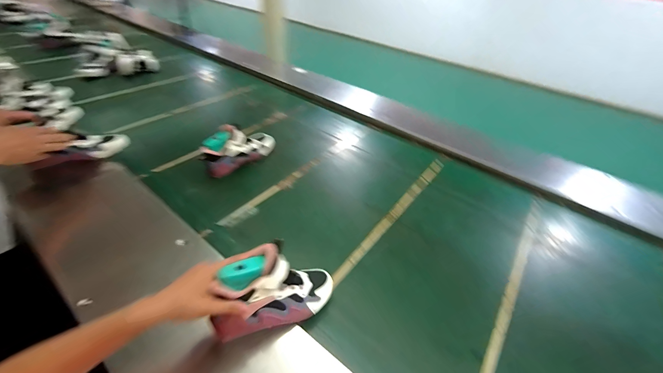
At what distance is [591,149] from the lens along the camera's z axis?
1815 mm

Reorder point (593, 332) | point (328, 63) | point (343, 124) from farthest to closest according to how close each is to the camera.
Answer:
point (328, 63)
point (343, 124)
point (593, 332)

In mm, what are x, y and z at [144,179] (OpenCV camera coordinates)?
(-541, -21, 814)

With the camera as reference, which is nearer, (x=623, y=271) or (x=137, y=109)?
(x=623, y=271)

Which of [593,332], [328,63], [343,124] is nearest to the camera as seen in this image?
[593,332]

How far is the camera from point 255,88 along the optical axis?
1289 millimetres

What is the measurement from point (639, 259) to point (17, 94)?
186.3 centimetres

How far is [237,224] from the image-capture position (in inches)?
28.33

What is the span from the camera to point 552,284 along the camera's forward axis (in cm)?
80.4

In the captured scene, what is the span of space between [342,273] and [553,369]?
0.550 meters

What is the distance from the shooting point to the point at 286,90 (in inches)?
51.69

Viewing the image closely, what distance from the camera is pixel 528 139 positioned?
2053 millimetres

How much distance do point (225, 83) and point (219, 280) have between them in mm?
1231

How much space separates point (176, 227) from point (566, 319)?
113.8cm

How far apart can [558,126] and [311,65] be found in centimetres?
191.0

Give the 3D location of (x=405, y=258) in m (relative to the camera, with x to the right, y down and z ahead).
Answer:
(0.193, 0.188, 0.733)

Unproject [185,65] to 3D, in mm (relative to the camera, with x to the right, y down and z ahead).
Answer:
(-803, -666, 1544)

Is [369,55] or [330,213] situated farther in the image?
[369,55]

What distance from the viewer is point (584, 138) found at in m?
1.908

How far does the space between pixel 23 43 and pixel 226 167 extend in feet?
5.641

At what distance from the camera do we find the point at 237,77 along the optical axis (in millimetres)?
1418

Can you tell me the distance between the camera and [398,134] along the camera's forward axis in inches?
42.53
